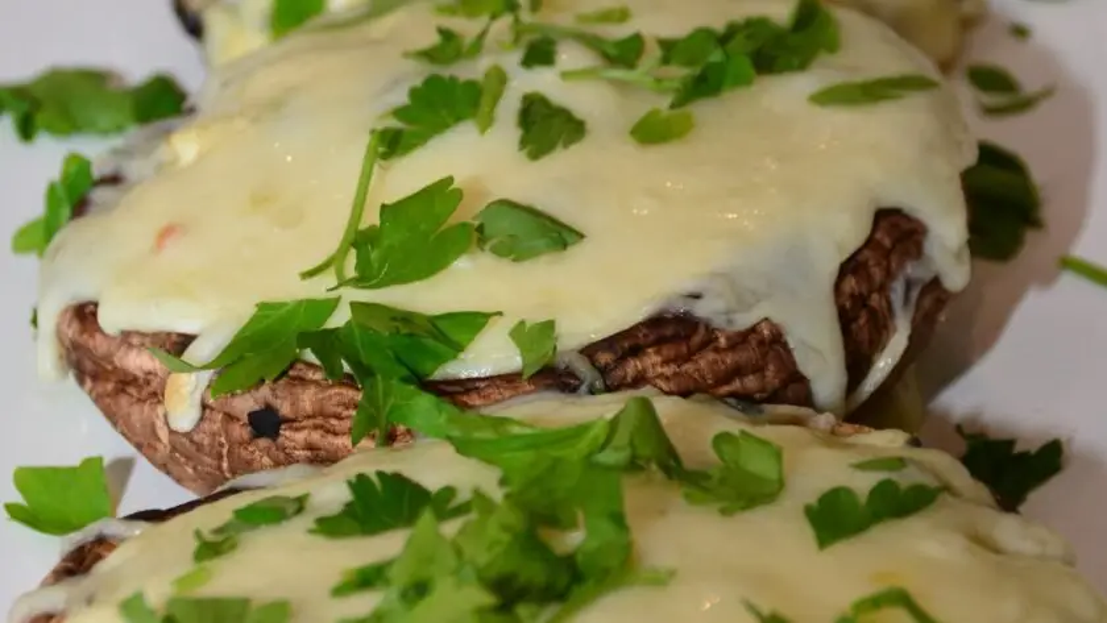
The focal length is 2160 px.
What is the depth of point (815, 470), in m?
0.20
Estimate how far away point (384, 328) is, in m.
0.21
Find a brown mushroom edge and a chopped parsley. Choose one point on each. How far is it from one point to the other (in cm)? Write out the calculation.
Brown mushroom edge: at (618, 361), depth ≈ 21.5 cm
Chopped parsley: at (260, 345), depth ≈ 21.6 cm
Offset across the image ≈ 3.6 cm
Depth offset = 21.6 − 21.5 = 0.1 cm
Straight-line distance = √(offset across the image² + depth offset²) = √(3.6² + 0.1²) = 3.6 cm
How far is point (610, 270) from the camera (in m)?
0.21
